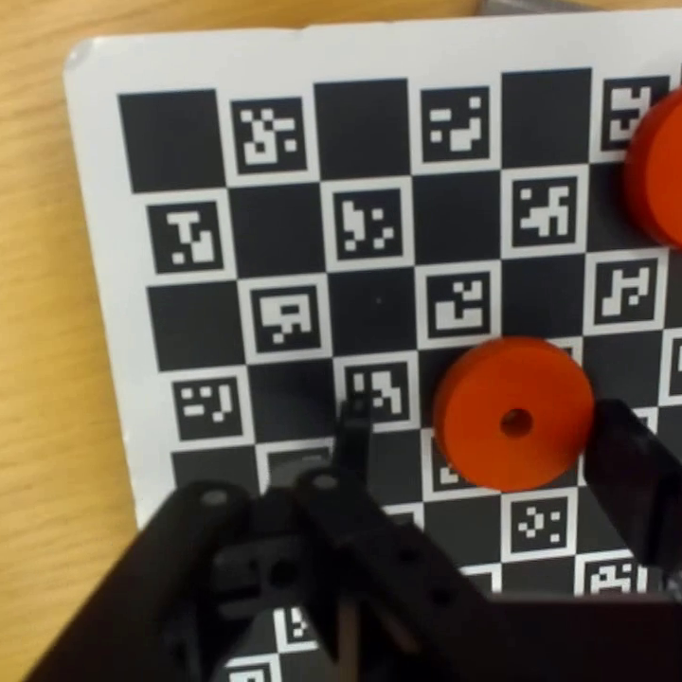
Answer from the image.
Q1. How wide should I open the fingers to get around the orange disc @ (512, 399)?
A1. ~3.7 cm

